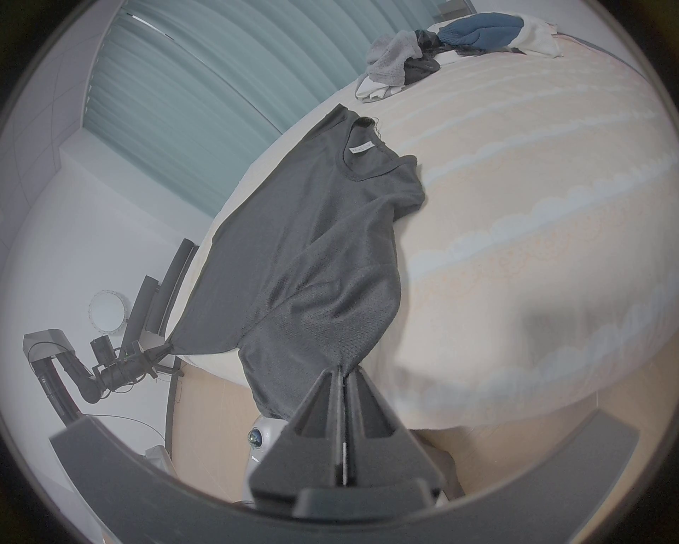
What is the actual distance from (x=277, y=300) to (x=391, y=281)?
108 millimetres

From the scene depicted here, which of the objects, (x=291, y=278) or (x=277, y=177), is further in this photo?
(x=277, y=177)

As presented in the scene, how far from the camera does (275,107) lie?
1.12 meters

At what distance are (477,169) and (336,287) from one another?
0.457 feet

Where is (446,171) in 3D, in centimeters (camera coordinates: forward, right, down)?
(12.5, 8.7, -8.2)

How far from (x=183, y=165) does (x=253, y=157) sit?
36.90 inches

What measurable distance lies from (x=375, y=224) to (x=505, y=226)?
8.3 centimetres

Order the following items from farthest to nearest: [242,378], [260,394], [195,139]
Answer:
1. [195,139]
2. [242,378]
3. [260,394]

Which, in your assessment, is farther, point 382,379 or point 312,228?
point 312,228

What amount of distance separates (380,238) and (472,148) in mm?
120

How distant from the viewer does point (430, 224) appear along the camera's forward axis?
0.382 feet

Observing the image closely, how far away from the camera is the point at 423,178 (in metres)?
0.14

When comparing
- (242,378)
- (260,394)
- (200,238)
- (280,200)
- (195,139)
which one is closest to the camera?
(260,394)

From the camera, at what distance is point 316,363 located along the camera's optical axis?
11.3 cm

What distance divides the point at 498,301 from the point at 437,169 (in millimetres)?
116

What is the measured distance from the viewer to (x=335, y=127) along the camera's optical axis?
1.057 feet

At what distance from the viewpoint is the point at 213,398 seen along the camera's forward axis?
3.104 ft

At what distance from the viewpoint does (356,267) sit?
4.73 inches

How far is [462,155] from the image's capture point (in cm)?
12.1

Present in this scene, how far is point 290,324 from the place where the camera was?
0.14m

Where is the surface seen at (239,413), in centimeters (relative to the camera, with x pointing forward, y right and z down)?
(74.4, -52.3, 74.3)

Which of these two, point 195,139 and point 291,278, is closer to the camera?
point 291,278

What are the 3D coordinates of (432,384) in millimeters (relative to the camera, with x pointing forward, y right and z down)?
(80, 48, 58)
